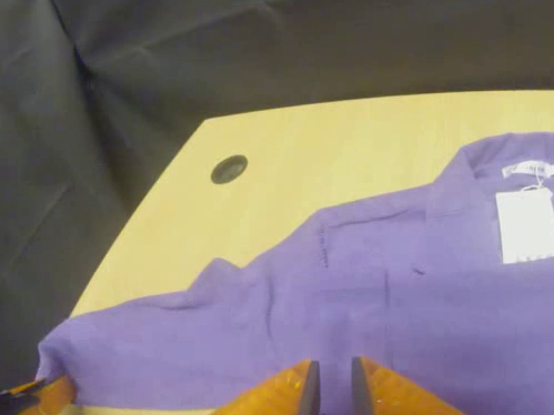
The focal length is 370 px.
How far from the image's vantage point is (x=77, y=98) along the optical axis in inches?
29.29

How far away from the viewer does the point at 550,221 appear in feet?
0.75

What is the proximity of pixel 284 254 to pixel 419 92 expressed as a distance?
0.32 metres

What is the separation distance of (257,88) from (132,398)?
0.53 metres

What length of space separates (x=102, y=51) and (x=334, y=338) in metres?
0.76

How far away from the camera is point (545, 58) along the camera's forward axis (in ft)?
1.01

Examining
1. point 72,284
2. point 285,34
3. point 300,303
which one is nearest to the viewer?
point 300,303

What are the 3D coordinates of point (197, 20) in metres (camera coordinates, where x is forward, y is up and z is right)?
(0.502, 0.342, -0.145)

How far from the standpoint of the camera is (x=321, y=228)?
33.2 cm

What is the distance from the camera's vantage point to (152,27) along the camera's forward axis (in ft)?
1.79

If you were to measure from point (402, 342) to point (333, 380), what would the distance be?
2.23 inches

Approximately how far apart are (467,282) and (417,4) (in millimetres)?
357

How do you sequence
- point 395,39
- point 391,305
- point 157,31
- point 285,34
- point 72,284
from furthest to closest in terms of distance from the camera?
1. point 72,284
2. point 157,31
3. point 285,34
4. point 395,39
5. point 391,305

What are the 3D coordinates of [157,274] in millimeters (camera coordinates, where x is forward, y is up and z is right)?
(391, -87, -141)

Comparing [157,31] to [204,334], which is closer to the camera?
[204,334]

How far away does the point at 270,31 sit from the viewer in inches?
18.11

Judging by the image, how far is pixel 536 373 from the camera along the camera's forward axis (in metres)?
0.15

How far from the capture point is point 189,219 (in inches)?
17.40

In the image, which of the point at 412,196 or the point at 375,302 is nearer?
the point at 375,302

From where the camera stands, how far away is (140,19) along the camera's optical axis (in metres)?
0.54

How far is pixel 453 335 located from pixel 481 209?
12.0 cm

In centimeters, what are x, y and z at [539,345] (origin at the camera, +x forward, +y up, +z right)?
(16.6, -10.4, 16.2)

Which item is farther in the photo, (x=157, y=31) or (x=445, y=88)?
(x=157, y=31)
